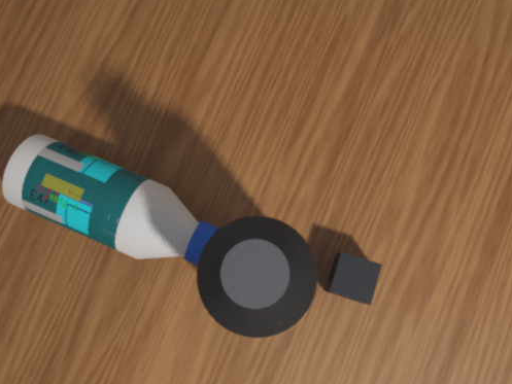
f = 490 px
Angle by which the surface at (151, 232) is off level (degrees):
31
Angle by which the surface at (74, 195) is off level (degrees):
9
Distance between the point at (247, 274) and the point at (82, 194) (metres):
0.162
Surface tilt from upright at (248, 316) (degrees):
31
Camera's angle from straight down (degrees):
11
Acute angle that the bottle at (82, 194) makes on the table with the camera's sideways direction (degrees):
23
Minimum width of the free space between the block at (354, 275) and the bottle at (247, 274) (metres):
0.017
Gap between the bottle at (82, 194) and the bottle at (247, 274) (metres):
0.007
